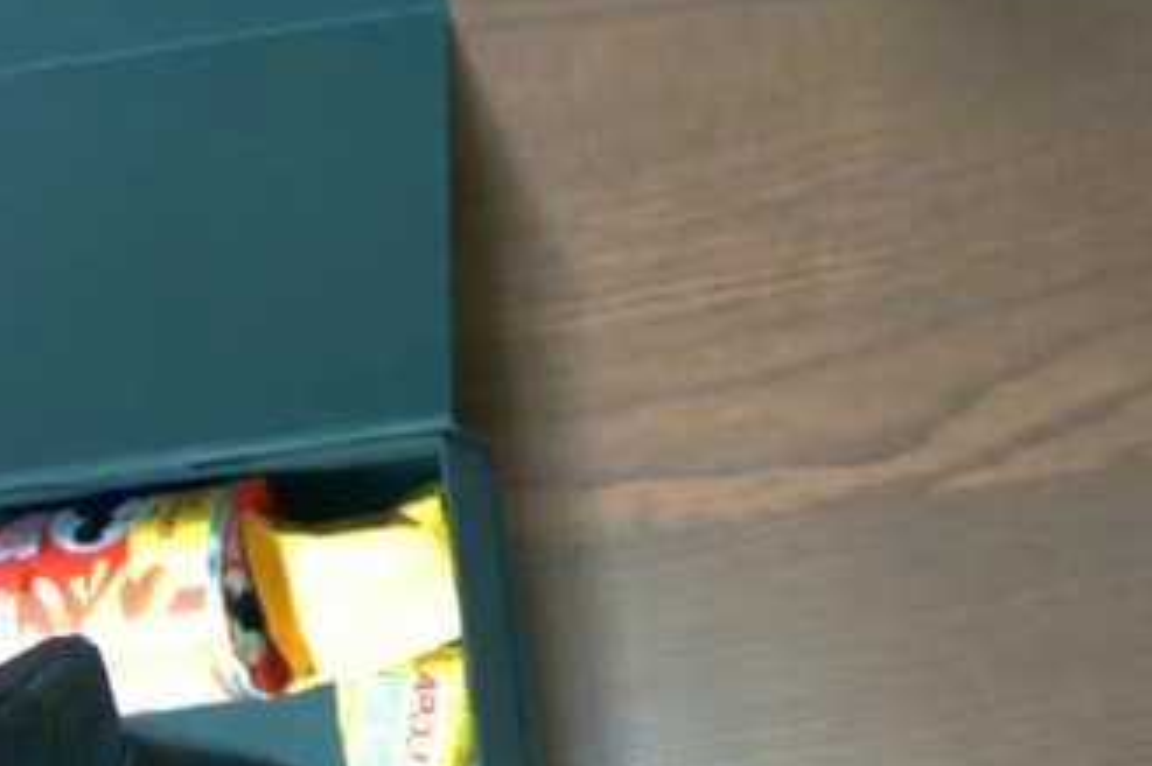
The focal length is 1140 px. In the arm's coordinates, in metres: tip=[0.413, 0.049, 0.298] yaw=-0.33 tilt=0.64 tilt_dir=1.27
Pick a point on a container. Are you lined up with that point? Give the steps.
Container: pixel (491, 697)
Going straight down, the gripper lands at: (670, 589)
Error right in the picture ~ -0.053 m
Error up in the picture ~ -0.030 m
Picture right, in the arm's axes = (cos(yaw), sin(yaw)) = (cos(-0.33), sin(-0.33)) = (0.946, -0.324)
Picture up, in the arm's axes = (-sin(yaw), cos(yaw)) = (0.324, 0.946)
Move = error right * picture right + error up * picture up = -0.053 * (0.946, -0.324) + (-0.030) * (0.324, 0.946) = (-0.060, -0.011) m
New position = tip + move = (0.413, 0.049) + (-0.060, -0.011) = (0.353, 0.038) m
Distance to move = sqrt((-0.060)**2 + (-0.011)**2) = 0.061 m
Lined up (within 0.02 m)? 0.061 >= 0.02, so no
